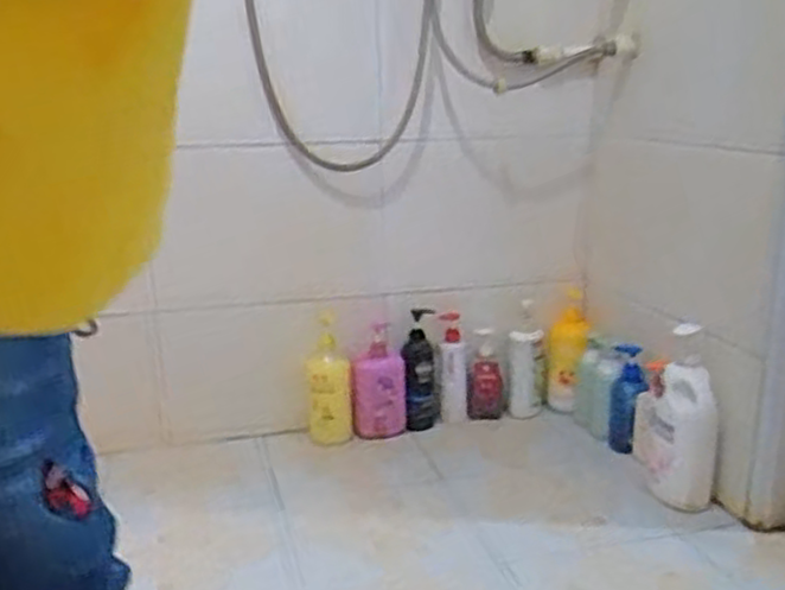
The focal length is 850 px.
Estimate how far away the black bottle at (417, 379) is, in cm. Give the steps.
Endpoints: (416, 329), (424, 430)
Real span ≈ 20.9 cm
Apparent span = √((424 - 416)² + (430 - 329)²) = 101 px
Distance from the camera = focal length · real span / apparent span = 850 · 20.9 / 101 = 175.9 cm
